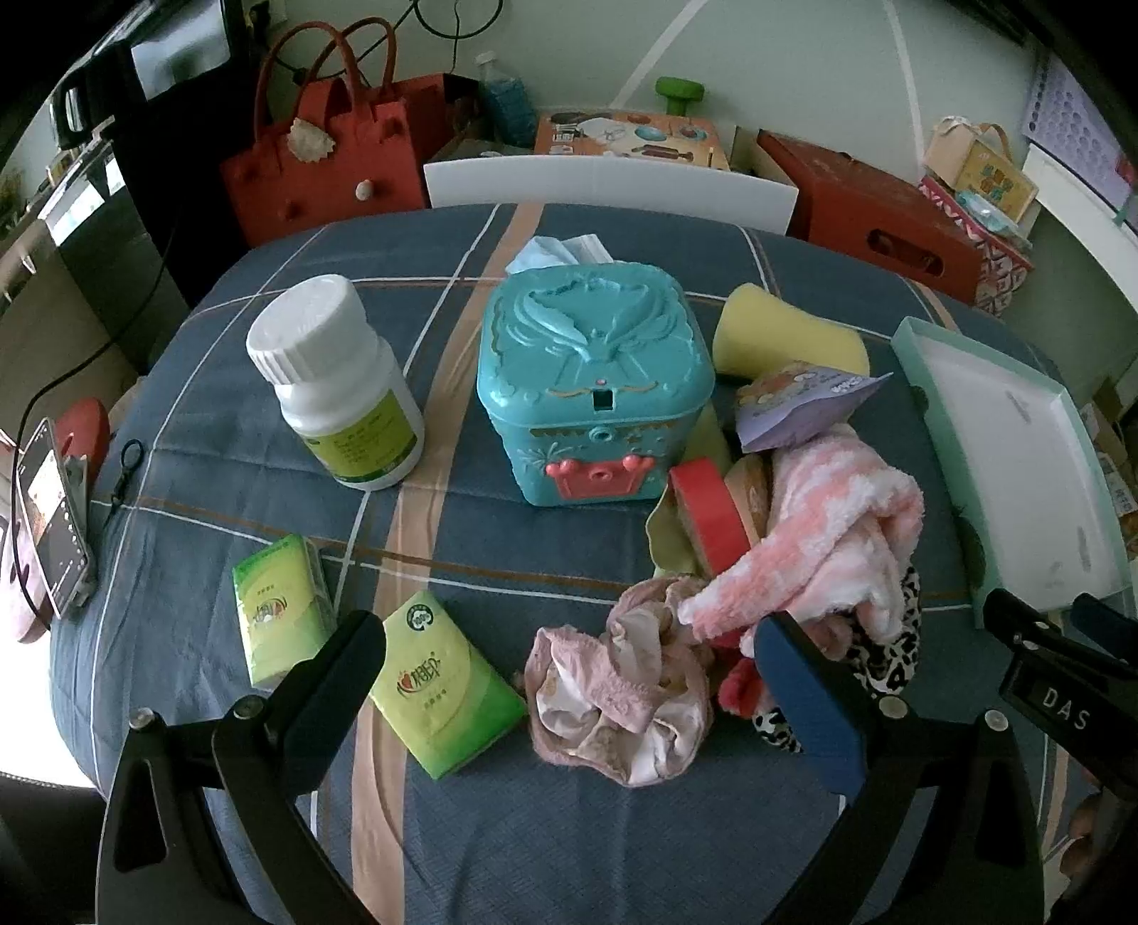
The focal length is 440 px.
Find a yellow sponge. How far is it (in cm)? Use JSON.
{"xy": [760, 335], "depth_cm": 21.3}
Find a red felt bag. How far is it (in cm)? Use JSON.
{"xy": [373, 168], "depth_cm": 35.3}
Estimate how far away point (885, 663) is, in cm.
12.0
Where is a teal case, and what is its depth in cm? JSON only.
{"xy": [594, 364], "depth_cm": 13.5}
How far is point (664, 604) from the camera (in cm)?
15.2
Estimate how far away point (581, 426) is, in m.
0.135
